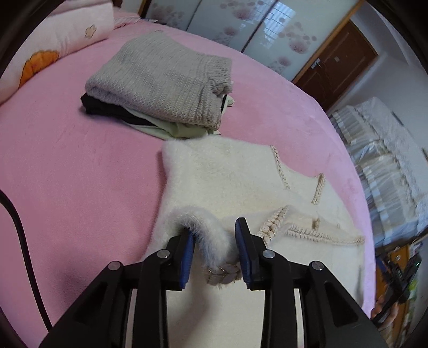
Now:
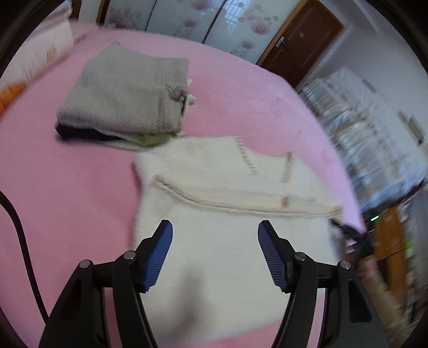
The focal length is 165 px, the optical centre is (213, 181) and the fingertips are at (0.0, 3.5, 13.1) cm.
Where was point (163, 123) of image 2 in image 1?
[201, 114]
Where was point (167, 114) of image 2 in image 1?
[208, 106]
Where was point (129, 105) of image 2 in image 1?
[167, 90]
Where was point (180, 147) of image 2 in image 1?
[215, 145]
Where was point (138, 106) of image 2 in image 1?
[176, 93]
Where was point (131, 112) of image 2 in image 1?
[168, 96]
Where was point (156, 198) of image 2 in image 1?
[183, 193]
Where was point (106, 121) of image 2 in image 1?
[139, 101]
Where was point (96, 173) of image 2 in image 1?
[116, 153]
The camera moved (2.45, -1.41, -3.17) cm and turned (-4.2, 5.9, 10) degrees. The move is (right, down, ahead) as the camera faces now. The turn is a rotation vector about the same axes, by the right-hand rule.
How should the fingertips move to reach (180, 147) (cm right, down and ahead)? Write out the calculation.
Match in image 1: (215, 145)
Lens distortion: small
Corrected for the turn = (215, 145) rotated by (4.2, -5.9, -10) degrees = (190, 134)
Disparity in y = 134 − 147 = -13 px
Pixels from centre = 134 − 181 = -47 px
Depth = (focal length × move down − pixels from centre × move ahead) ÷ disparity = (165 × (-1.41) − (-47) × (-3.17)) ÷ (-13) = (-232.65 − 148.99) ÷ (-13) = -381.64 ÷ (-13) = 29.4 cm
Right of the camera ≈ -5.9 cm
Down from the camera ≈ -6.3 cm
Offset = (right, down, depth) − fingertips = (-5.9, -6.3, 29.4) − (0.0, 3.5, 13.1) = (-5.9, -9.8, 16.3) cm
Would closing now pinch that exact spot? no
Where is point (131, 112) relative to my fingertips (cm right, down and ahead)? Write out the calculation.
Match in image 1: (168, 96)
Lens distortion: too large to triangulate
Depth by eye ≈ 24.6 cm
Right of the camera ≈ -14.4 cm
Down from the camera ≈ -12.2 cm
Offset = (right, down, depth) − fingertips = (-14.4, -12.2, 24.6) − (0.0, 3.5, 13.1) = (-14.4, -15.7, 11.5) cm
Would closing now pinch that exact spot? no
